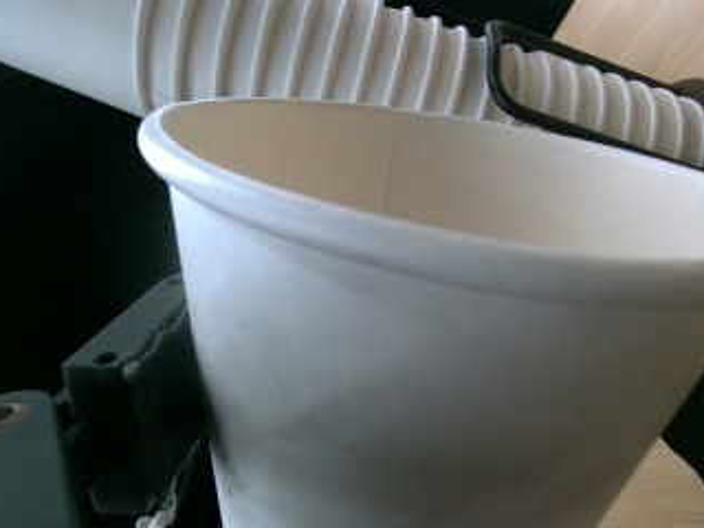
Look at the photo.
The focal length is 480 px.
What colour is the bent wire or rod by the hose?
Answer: Black
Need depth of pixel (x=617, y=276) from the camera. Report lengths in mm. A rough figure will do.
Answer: ~39 millimetres
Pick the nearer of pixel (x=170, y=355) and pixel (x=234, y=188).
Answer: Pixel (x=234, y=188)
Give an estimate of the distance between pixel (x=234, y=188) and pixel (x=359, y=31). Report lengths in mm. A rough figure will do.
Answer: ~186 millimetres
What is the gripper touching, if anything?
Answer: Apparently a white paper cup
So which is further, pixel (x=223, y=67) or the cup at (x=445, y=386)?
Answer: Pixel (x=223, y=67)
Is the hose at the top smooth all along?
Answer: No, much of it is ribbed
